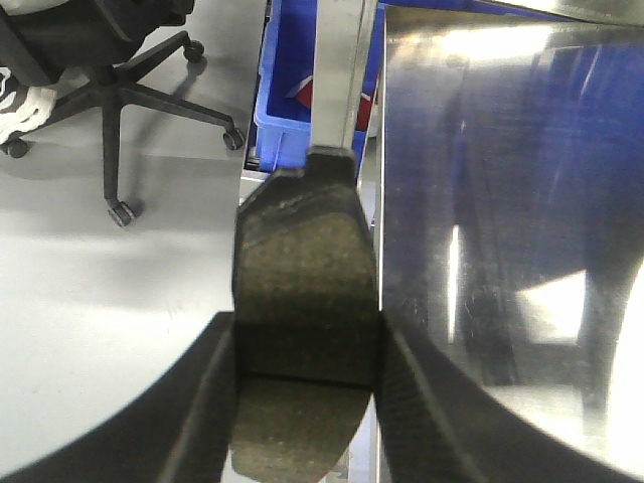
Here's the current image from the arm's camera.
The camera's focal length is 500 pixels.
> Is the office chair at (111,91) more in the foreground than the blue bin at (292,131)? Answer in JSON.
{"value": false}
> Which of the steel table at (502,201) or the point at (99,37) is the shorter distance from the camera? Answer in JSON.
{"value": "steel table at (502,201)"}
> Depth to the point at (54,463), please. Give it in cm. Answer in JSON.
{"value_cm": 6.3}
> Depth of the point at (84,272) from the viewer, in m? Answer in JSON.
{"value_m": 1.243}
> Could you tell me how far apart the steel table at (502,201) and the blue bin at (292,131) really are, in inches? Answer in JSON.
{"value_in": 18.2}
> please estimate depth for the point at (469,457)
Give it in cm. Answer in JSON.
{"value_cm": 6.4}
